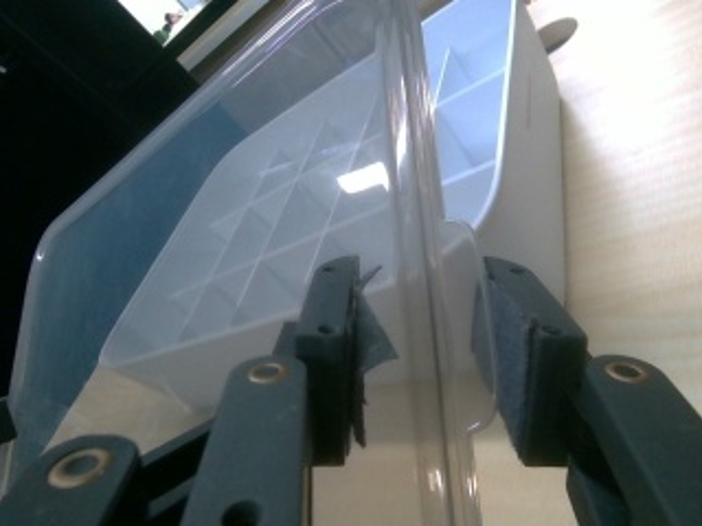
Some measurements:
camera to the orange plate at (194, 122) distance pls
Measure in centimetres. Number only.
can't see any orange plate
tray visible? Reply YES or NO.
YES
